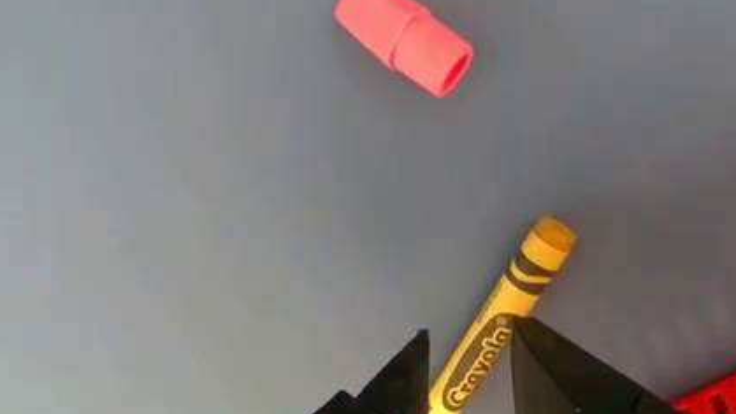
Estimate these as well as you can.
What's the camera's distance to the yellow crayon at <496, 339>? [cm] 11.8 centimeters
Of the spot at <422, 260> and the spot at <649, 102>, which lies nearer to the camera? the spot at <649, 102>
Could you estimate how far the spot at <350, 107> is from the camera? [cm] 11.4 centimeters
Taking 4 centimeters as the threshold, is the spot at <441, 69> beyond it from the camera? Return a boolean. true
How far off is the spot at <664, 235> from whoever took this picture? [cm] 11.0 centimeters
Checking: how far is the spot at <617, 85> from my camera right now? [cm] 10.2 centimeters
